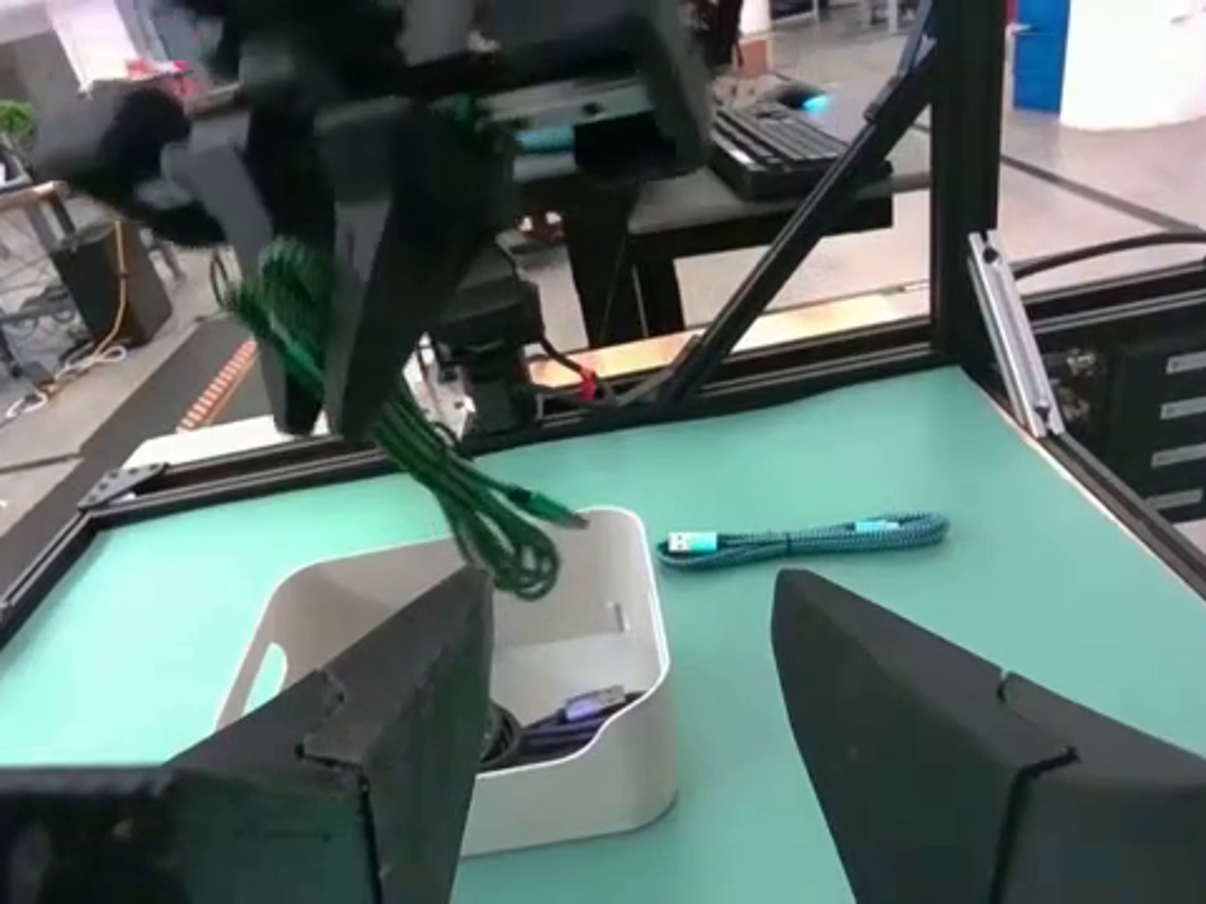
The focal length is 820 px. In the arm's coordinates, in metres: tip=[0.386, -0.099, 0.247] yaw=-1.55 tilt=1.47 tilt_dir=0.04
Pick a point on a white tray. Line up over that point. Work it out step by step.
White tray: at (619, 764)
Spot straight below the gripper: below the image
Error right in the image ≈ -0.021 m
Error up in the image ≈ 0.165 m
Image right, in the arm's axes = (cos(yaw), sin(yaw)) = (cos(-1.55), sin(-1.55)) = (0.021, -1.000)
Image up, in the arm's axes = (-sin(yaw), cos(yaw)) = (1.000, 0.021)
Move = error right * image right + error up * image up = -0.021 * (0.021, -1.000) + 0.165 * (1.000, 0.021) = (0.165, 0.024) m
Target = tip + move = (0.386, -0.099) + (0.165, 0.024) = (0.551, -0.075) m
Distance to move = sqrt(0.165^2 + 0.024^2) = 0.167 m
Lined up already (within 0.02 m)? 0.167 >= 0.02, so no
